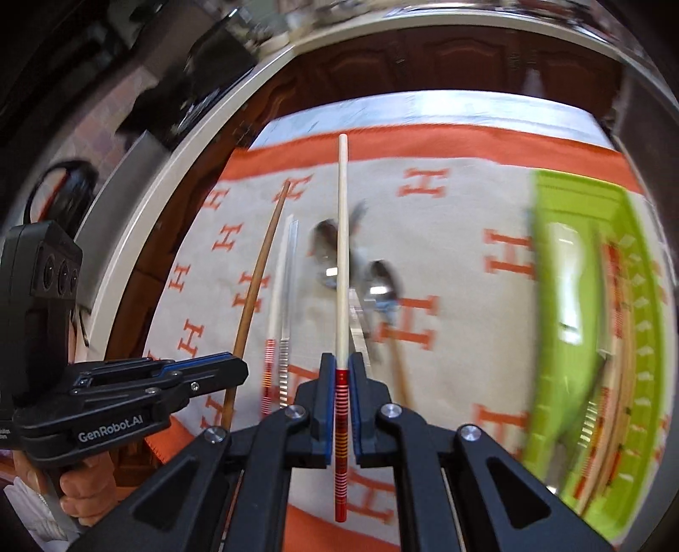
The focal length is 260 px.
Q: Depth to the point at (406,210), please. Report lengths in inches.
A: ~9.2 in
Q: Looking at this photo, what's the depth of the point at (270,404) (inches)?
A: ~8.1 in
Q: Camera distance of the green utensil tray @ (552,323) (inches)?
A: ~5.0 in
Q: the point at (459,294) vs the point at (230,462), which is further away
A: the point at (459,294)
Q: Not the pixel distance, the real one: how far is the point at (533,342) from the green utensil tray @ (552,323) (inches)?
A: ~1.1 in
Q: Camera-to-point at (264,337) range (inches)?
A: ~9.4 in
